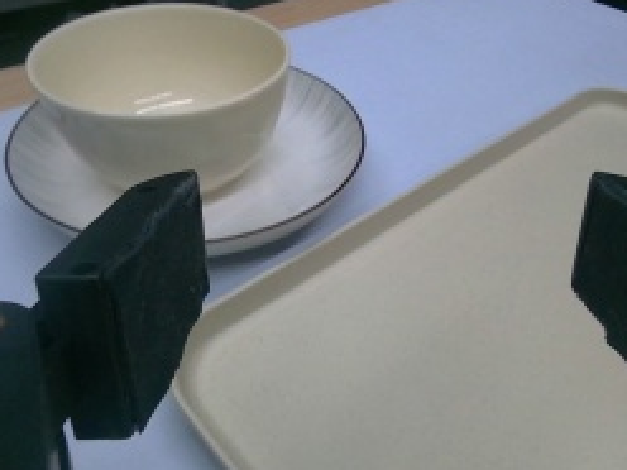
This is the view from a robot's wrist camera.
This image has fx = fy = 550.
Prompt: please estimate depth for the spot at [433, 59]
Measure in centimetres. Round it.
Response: It's roughly 44 cm from the lens.

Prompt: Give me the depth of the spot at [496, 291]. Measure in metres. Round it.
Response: The camera is 0.25 m from the spot at [496, 291].

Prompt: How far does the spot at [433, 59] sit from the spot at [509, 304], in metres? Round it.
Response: Approximately 0.26 m.

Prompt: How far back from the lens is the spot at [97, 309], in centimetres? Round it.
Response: I'd estimate 7 cm.

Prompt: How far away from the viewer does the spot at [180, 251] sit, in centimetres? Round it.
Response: The camera is 9 cm from the spot at [180, 251].

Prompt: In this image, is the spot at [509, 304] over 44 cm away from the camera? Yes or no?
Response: no

